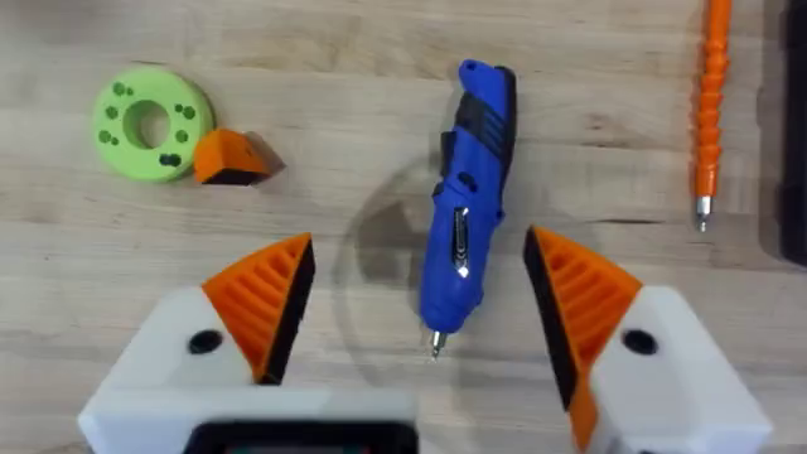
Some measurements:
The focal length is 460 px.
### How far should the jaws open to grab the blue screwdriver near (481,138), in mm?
~53 millimetres.

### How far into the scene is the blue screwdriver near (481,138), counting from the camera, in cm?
~33.8 centimetres.

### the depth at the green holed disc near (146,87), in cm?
~35.5 centimetres.

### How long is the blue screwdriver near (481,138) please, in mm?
~203 millimetres.

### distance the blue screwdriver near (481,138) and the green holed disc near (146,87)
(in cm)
~25.9 centimetres.

